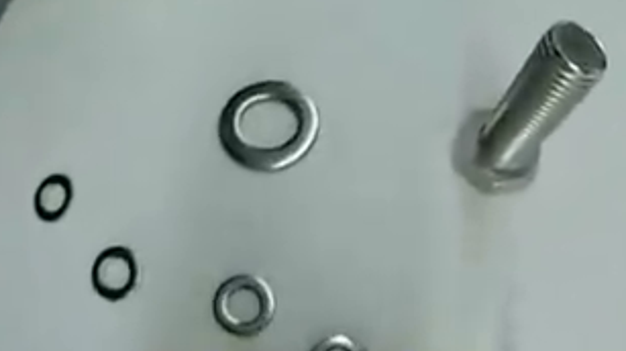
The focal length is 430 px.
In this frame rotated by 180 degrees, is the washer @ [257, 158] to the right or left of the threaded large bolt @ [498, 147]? right
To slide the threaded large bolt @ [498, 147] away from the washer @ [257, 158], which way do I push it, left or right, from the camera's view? right
